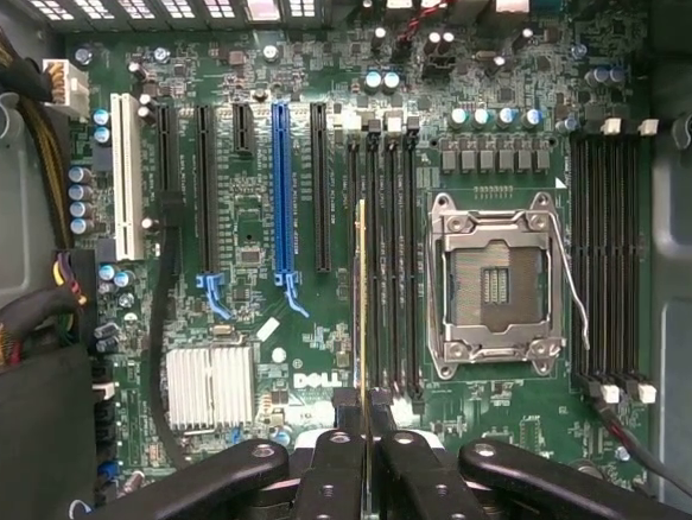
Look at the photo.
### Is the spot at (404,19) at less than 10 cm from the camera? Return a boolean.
False

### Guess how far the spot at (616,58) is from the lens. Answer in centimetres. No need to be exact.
26 cm

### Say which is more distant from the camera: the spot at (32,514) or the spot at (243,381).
The spot at (243,381)

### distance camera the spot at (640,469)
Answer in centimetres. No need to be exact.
27 cm

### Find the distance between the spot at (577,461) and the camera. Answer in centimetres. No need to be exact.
27 cm

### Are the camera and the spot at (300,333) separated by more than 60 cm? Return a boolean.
False

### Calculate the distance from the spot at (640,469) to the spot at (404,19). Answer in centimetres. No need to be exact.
29 cm

